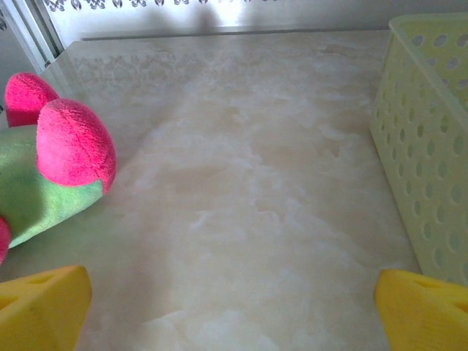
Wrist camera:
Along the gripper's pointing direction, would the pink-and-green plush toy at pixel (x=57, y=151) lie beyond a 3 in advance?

nope

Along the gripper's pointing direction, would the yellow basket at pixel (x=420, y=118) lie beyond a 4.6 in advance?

nope

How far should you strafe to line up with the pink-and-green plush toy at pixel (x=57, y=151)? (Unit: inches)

3.4 left

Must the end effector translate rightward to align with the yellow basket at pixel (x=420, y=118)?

yep

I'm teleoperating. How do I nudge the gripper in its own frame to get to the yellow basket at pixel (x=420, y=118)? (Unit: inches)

4.0 right, 1.3 up, 3.3 forward

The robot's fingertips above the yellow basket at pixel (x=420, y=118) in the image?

nope

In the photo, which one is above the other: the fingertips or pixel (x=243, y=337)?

the fingertips

